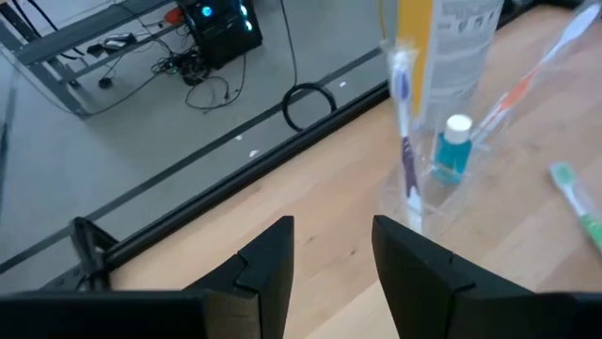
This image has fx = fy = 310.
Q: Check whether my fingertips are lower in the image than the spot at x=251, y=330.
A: No.
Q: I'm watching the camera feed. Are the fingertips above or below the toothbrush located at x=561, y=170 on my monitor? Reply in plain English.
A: In the 2D image, the fingertips are below the toothbrush located at x=561, y=170.
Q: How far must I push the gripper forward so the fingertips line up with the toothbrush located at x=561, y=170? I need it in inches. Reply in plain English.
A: Looking down the gripper's axis, the fingertips are behind the toothbrush located at x=561, y=170 by 8.9 in.
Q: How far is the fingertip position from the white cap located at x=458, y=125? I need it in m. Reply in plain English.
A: The white cap located at x=458, y=125 is located 0.247 m from the end effector's fingertips.
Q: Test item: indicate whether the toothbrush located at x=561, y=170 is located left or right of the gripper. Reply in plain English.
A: To center on the toothbrush located at x=561, y=170, the arm must translate right.
